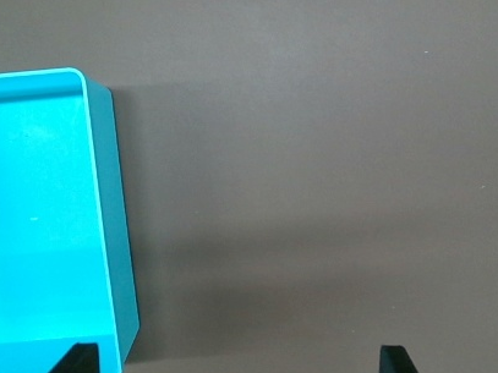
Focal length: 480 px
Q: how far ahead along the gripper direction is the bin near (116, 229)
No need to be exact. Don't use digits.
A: ten inches
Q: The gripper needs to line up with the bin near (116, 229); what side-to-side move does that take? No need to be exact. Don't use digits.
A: five inches left
